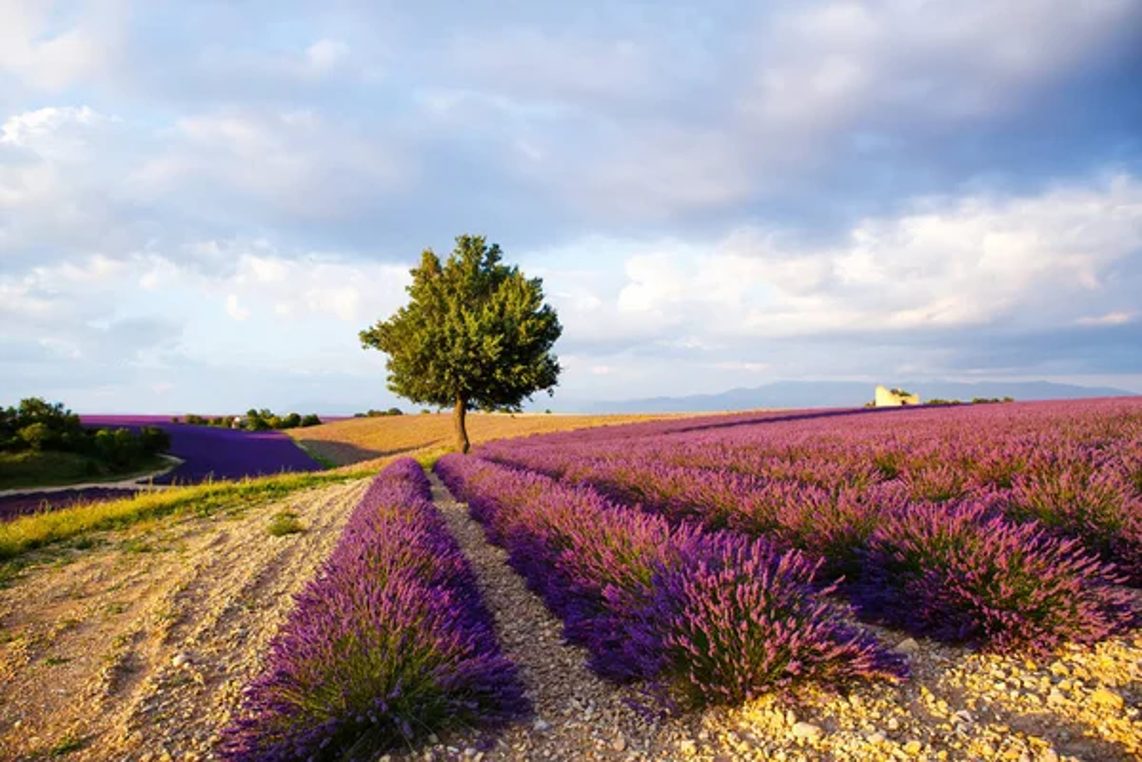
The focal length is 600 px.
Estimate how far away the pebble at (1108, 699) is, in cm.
237.1
